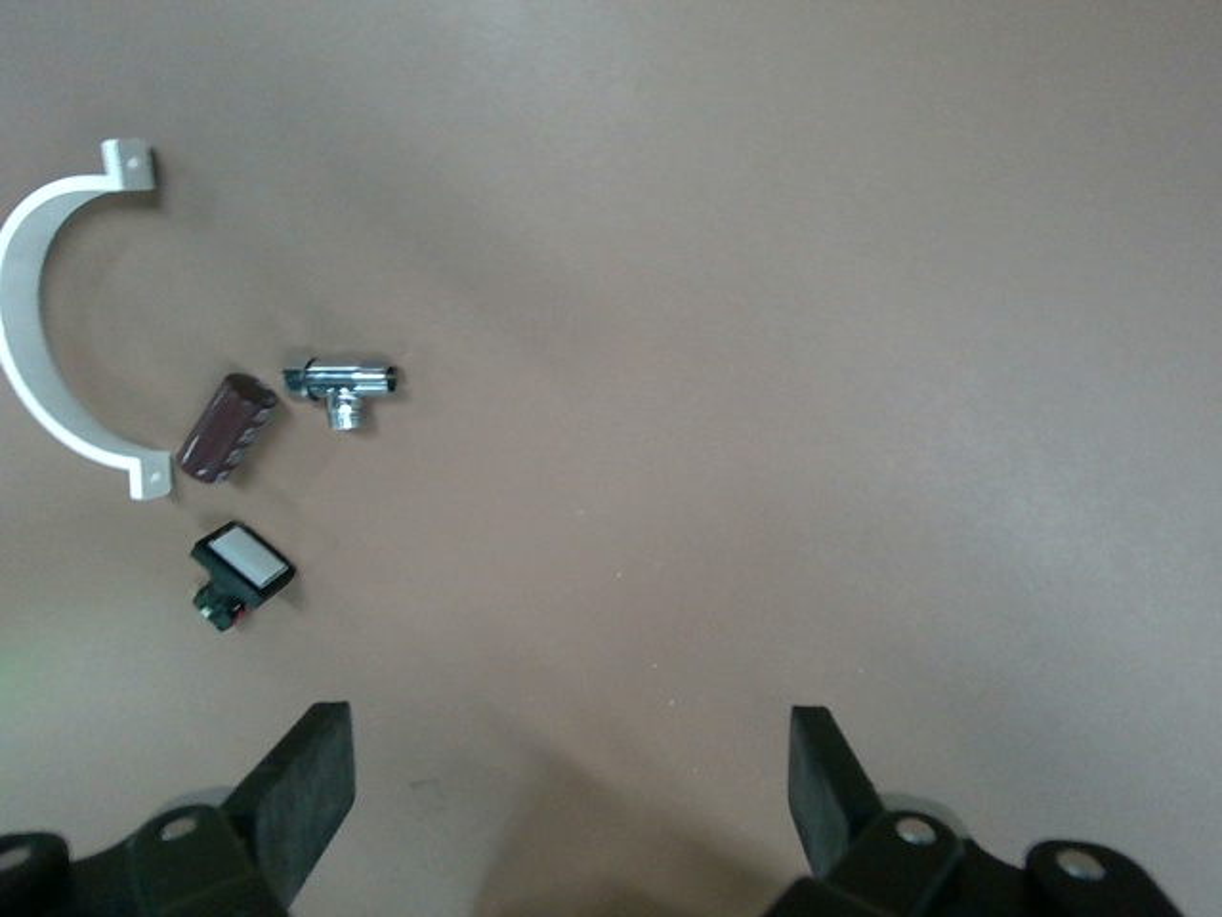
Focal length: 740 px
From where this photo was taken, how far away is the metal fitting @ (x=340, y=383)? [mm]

398 mm

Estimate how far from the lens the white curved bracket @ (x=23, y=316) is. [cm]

42.8 cm

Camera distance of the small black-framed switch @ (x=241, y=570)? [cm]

42.3 cm

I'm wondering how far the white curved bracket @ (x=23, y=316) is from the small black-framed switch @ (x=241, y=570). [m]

0.196 m

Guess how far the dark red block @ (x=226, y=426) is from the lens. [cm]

40.9 cm

